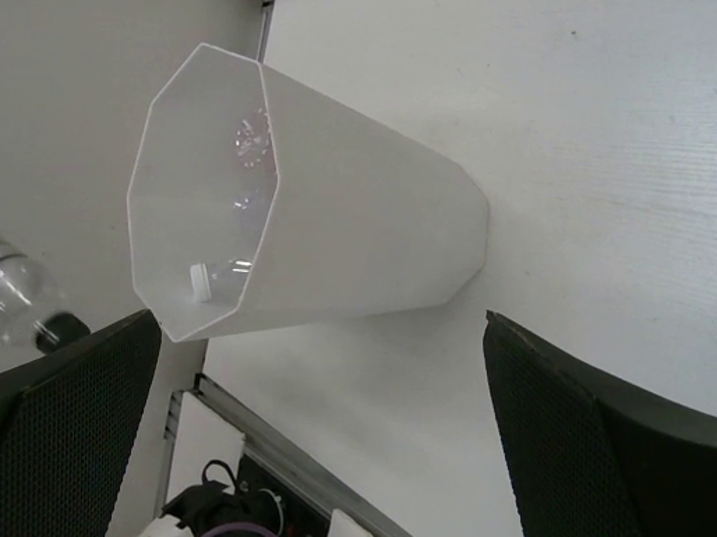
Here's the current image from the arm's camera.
The spot at (x=395, y=222) vs the spot at (x=165, y=239): is the first one nearer the camera? Return a boolean.
True

For the log: distance between the spot at (x=554, y=410) and the spot at (x=607, y=437)? [centimetres]
2.0 centimetres

What's the extra depth of the spot at (x=479, y=32) beyond the spot at (x=554, y=410)? [centimetres]
47.0 centimetres

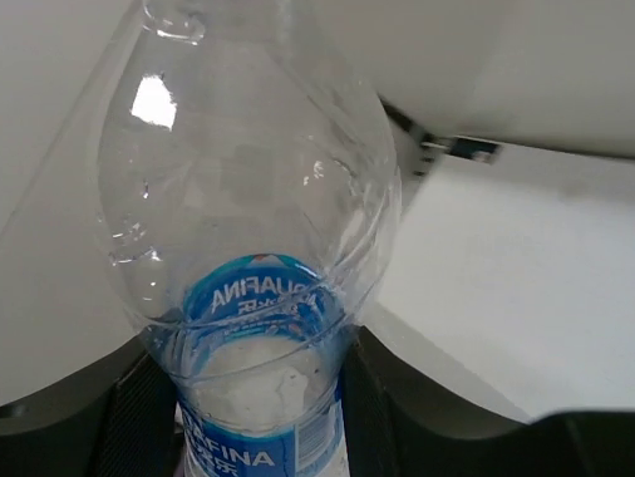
The spot at (x=608, y=235) vs the spot at (x=58, y=337): is the first one nearer the camera? Return a boolean.
True

For the log: distance between the spot at (x=133, y=457) and the spot at (x=8, y=413)? [centimetres]
2.5 centimetres

What's the extra depth of the spot at (x=469, y=318) beyond the spot at (x=133, y=457)? [centimetres]
59.1 centimetres

